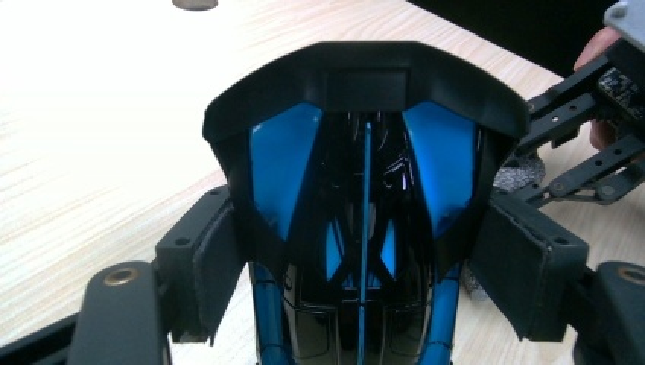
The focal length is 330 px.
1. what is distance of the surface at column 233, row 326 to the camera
Roughly 16.7 cm.
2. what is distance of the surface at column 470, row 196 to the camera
Roughly 7.7 cm.
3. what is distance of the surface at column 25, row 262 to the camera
Roughly 17.1 cm.
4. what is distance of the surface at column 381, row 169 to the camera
Roughly 7.4 cm.
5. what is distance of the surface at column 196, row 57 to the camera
Roughly 30.8 cm.
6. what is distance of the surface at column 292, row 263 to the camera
Roughly 8.1 cm.
